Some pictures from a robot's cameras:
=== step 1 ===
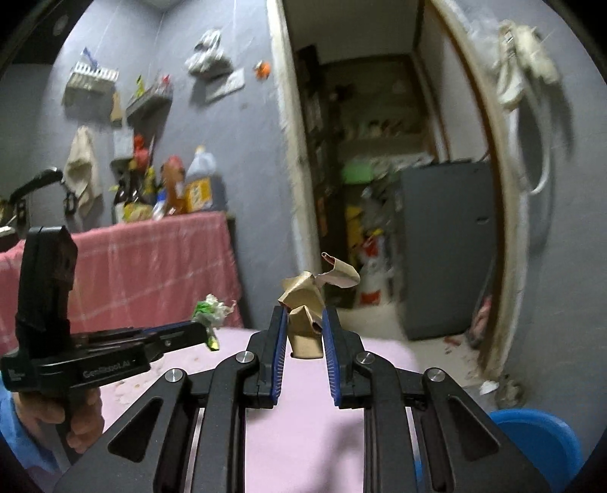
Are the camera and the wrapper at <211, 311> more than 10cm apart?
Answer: yes
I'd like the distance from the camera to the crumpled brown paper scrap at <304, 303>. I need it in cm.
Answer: roughly 12.6cm
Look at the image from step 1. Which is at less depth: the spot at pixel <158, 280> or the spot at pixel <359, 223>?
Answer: the spot at pixel <158, 280>
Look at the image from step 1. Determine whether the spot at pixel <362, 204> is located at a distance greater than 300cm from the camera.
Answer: no
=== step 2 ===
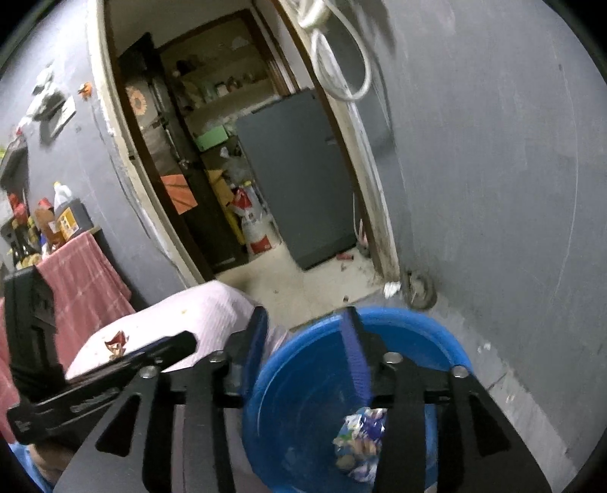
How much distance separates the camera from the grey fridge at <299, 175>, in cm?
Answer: roughly 104.7cm
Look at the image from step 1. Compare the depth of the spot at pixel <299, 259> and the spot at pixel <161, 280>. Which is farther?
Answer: the spot at pixel <299, 259>
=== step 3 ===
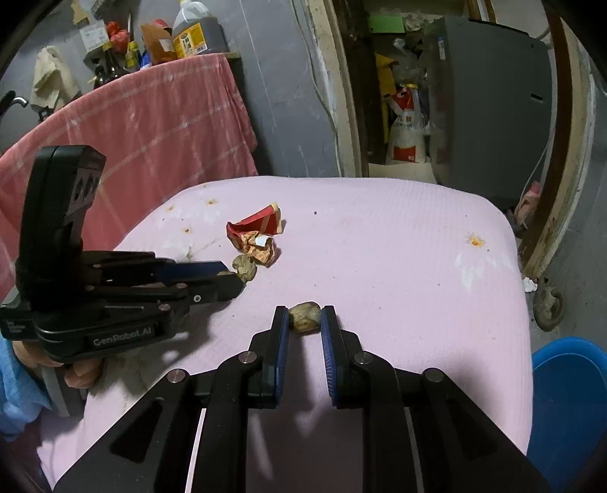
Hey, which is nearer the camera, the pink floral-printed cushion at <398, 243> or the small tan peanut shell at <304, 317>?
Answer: the small tan peanut shell
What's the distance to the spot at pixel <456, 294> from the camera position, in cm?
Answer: roughly 11.3cm
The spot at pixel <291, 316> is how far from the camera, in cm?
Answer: roughly 12.3cm
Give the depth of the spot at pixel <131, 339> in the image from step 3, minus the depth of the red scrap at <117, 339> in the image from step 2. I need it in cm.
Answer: -22.0cm
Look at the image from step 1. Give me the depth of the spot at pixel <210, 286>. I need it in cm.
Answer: roughly 62.0cm
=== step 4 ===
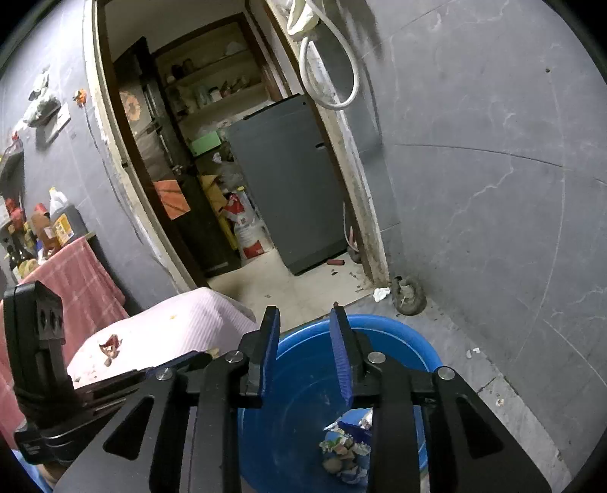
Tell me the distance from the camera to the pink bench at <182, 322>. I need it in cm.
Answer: roughly 30.7cm
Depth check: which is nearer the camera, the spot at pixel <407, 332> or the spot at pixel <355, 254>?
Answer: the spot at pixel <407, 332>
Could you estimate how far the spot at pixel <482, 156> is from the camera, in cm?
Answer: roughly 31.6cm
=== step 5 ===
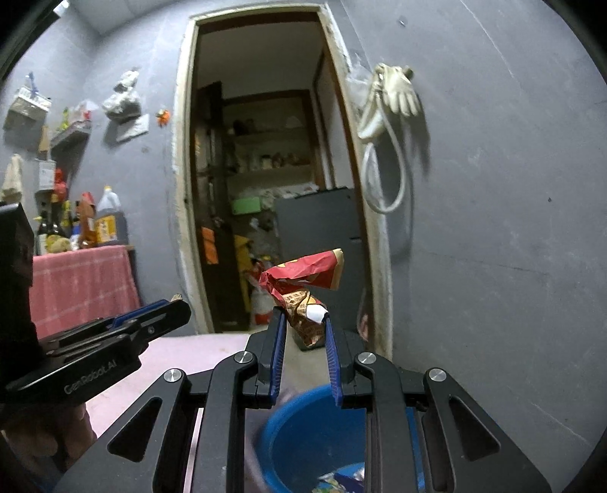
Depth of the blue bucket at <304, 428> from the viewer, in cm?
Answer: roughly 33.4cm
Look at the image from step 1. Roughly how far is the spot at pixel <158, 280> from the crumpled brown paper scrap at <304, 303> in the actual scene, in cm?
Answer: roughly 46.0cm
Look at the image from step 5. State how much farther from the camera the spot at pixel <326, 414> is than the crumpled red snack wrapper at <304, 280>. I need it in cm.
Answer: roughly 22.7cm
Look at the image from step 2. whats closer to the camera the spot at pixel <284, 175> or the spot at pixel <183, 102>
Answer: the spot at pixel <284, 175>
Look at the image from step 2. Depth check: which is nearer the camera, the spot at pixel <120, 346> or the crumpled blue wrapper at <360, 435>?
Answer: the spot at pixel <120, 346>
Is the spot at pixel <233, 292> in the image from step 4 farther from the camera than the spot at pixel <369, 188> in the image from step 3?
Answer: yes
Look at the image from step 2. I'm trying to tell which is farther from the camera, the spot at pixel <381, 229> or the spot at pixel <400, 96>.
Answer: the spot at pixel <381, 229>
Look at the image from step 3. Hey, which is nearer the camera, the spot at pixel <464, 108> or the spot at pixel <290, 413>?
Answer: the spot at pixel <290, 413>
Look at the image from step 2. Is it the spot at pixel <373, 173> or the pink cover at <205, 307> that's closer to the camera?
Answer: the pink cover at <205, 307>
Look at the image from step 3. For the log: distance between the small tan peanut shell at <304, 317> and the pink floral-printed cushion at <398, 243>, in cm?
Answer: roughly 8.6cm
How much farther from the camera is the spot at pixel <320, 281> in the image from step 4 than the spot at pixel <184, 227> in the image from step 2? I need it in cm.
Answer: 35.0cm
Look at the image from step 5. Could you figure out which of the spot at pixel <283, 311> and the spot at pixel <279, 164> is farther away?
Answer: the spot at pixel <279, 164>
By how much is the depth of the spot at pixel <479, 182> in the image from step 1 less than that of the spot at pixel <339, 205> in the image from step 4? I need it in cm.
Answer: 35.6cm
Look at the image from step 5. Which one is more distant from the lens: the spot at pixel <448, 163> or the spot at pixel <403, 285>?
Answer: the spot at pixel <403, 285>
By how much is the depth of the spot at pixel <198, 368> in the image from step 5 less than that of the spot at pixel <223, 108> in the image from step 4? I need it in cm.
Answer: 127.4cm
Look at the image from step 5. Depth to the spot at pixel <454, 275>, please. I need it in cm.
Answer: roughly 58.7cm
